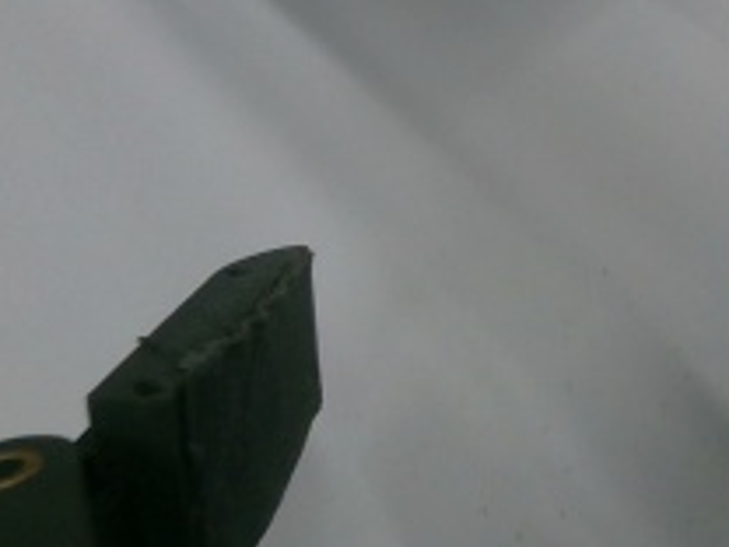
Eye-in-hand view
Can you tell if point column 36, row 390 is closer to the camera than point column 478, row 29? yes
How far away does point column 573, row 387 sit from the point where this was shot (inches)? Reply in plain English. The camera is separated from point column 573, row 387 by 5.0 inches.
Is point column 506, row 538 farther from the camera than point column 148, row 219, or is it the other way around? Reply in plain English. Of the two, point column 506, row 538 and point column 148, row 219, the farther is point column 148, row 219.
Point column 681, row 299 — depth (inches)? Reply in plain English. Relative to the camera, point column 681, row 299 sits at a depth of 5.1 inches.
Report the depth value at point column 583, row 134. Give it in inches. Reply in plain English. From where the picture was taken, point column 583, row 134 is about 5.9 inches away.
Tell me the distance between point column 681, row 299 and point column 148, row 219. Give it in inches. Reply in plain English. In the real scene, point column 681, row 299 and point column 148, row 219 are separated by 3.9 inches, point to point.
